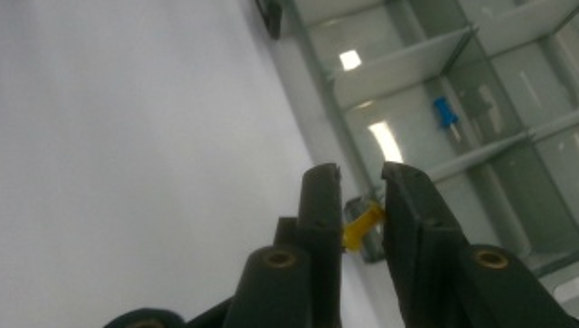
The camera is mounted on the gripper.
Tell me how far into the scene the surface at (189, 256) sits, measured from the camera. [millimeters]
About 183mm
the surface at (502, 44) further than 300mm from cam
No
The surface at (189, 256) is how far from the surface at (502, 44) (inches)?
About 7in
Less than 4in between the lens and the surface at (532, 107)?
No
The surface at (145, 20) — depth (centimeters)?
About 21cm
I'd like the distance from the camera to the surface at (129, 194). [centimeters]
About 19cm
